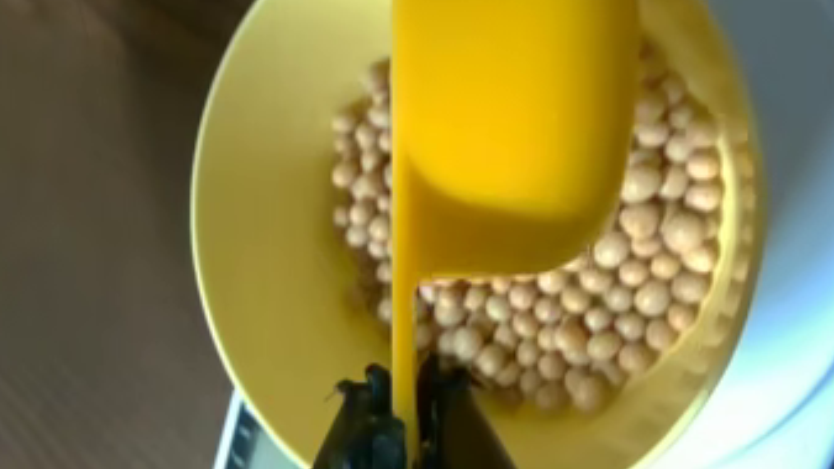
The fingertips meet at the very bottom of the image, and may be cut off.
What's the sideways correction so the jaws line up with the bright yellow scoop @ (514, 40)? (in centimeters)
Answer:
1.5 centimeters to the right.
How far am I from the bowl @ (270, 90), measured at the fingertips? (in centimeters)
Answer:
10.9 centimeters.
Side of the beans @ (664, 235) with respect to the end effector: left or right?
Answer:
Right.
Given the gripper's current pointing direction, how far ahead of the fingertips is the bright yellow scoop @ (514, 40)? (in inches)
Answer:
0.8 inches.
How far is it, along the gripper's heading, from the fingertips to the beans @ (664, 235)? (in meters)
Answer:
0.066 meters.
